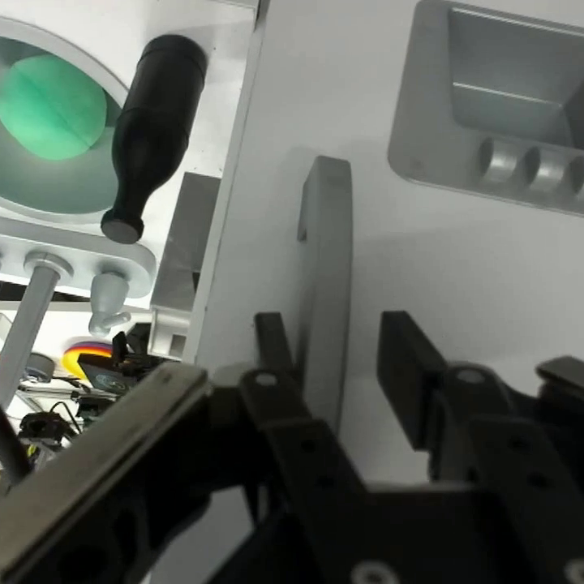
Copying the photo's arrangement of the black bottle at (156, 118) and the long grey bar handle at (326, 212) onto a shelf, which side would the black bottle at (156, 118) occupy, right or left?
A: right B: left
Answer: B
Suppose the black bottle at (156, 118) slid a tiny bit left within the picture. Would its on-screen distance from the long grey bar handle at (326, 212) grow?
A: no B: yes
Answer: B
